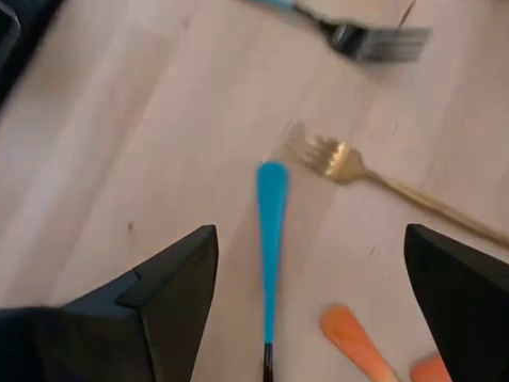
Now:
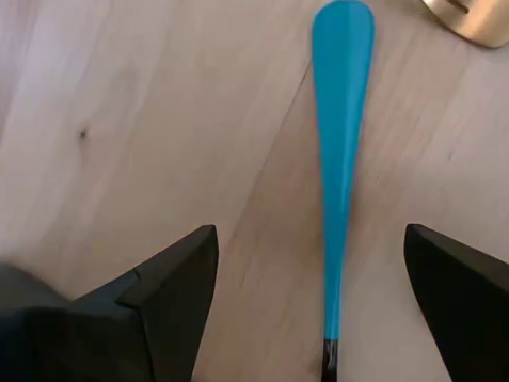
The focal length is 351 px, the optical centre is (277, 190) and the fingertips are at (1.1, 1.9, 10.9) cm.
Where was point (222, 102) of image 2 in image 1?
[207, 212]
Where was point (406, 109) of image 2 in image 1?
[305, 214]
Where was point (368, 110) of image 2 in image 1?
[287, 213]
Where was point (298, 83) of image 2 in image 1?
[247, 205]
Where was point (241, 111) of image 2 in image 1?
[217, 217]
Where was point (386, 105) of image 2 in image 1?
[296, 210]
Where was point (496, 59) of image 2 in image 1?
[347, 189]
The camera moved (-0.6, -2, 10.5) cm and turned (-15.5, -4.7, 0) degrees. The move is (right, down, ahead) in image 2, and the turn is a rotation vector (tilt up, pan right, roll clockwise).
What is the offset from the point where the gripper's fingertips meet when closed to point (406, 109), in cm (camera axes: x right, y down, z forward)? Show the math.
In image 1: (305, 214)
Lens distortion: small
Corrected for the turn = (305, 214) rotated by (15.5, 4.7, 0) degrees = (335, 118)
Shift in x = 335 - 406 = -71 px
Pixels from centre = 335 - 277 = 58 px
Depth = (focal length * move right - pixels from centre * move ahead) / shift = (351 * (-0.6) - 58 * 10.5) / (-71) = (-210.6 - 609) / (-71) = -819.6 / (-71) = 11.5 cm
Right of the camera = (x - centre x) * depth / focal length = (406 - 277) * 11.5 / 351 = 4.2 cm
Down from the camera = (y - centre y) * depth / focal length = (109 - 190) * 11.5 / 351 = -2.7 cm
From the fingertips = (right, down, depth) - fingertips = (4.2, -2.7, 11.5) - (1.1, 1.9, 10.9) = (3.1, -4.6, 0.6) cm
Between the fingers? no
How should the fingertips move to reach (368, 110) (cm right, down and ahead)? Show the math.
In image 1: (287, 213)
Lens distortion: small
Corrected for the turn = (287, 213) rotated by (15.5, 4.7, 0) degrees = (317, 117)
Shift in x = 317 - 368 = -51 px
Pixels from centre = 317 - 277 = 40 px
Depth = (focal length * move right - pixels from centre * move ahead) / shift = (351 * (-0.6) - 40 * 10.5) / (-51) = (-210.6 - 420) / (-51) = -630.6 / (-51) = 12.4 cm
Right of the camera = (x - centre x) * depth / focal length = (368 - 277) * 12.4 / 351 = 3.2 cm
Down from the camera = (y - centre y) * depth / focal length = (110 - 190) * 12.4 / 351 = -2.8 cm
From the fingertips = (right, down, depth) - fingertips = (3.2, -2.8, 12.4) - (1.1, 1.9, 10.9) = (2.1, -4.7, 1.5) cm
Between the fingers? no
